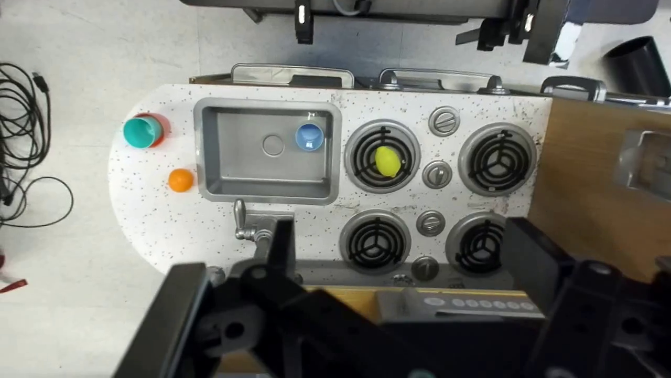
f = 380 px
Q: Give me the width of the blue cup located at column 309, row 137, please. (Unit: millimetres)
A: It measures about 49 mm.
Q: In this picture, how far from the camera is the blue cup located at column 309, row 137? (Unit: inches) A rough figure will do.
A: That's 26 in.
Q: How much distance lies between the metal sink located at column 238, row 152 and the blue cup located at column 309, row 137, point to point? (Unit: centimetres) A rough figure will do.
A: approx 16 cm
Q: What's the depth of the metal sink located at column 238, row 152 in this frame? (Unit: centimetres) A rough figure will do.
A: Approximately 73 cm.
